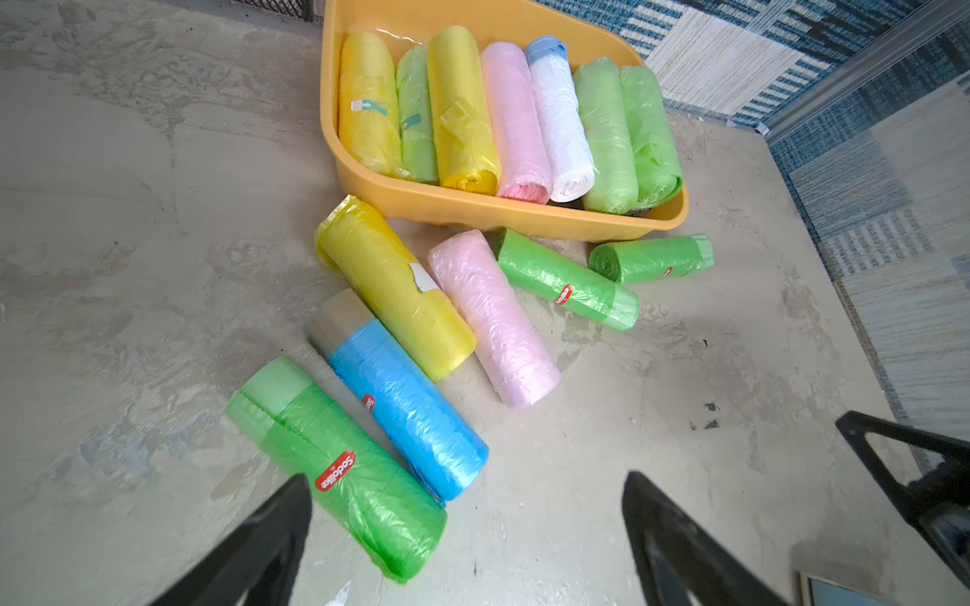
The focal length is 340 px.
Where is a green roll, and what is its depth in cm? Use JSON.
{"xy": [341, 471], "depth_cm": 19.4}
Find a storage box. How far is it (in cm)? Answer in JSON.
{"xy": [472, 209], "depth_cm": 25.8}
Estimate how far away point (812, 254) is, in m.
0.528
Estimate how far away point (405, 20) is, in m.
0.348
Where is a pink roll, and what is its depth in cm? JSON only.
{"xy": [492, 319], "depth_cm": 25.7}
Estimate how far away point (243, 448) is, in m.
0.215
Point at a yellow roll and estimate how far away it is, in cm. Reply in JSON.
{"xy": [393, 295], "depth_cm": 23.7}
